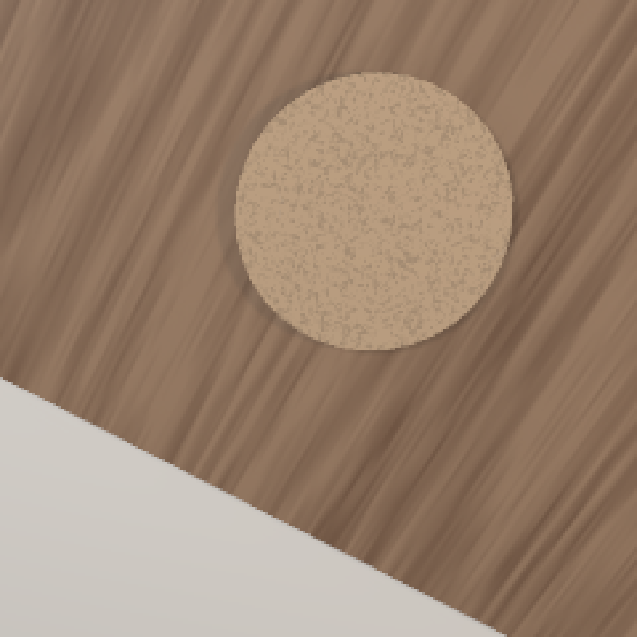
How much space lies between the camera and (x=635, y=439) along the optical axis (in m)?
0.38

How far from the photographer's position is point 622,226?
36.0 cm

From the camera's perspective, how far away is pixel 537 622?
401mm

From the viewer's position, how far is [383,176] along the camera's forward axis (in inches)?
13.89

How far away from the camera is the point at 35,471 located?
390mm

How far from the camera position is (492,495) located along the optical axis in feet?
1.27

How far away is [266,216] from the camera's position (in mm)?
357

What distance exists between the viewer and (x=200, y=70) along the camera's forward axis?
34.9cm

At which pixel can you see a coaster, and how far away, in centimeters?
(372, 211), 35.6 centimeters
